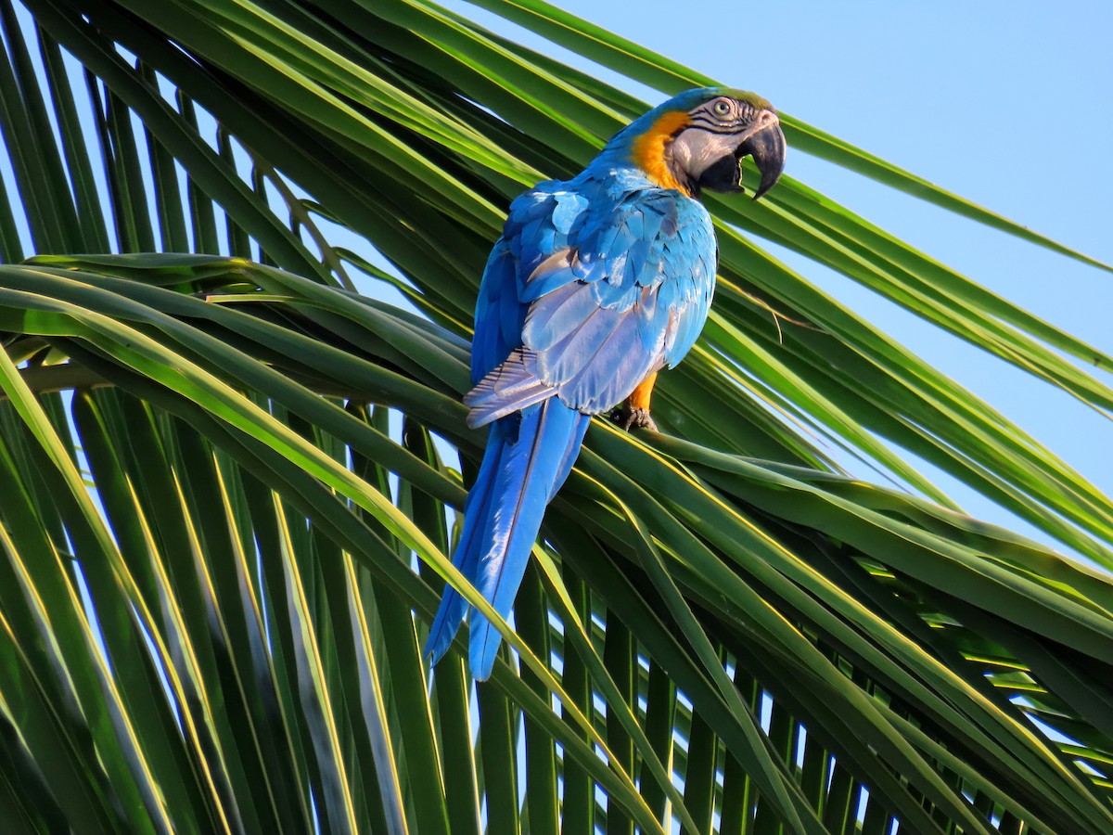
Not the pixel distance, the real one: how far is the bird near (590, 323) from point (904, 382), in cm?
34.7 cm
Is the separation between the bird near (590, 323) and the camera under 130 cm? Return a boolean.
false
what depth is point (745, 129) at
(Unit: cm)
247.7 cm
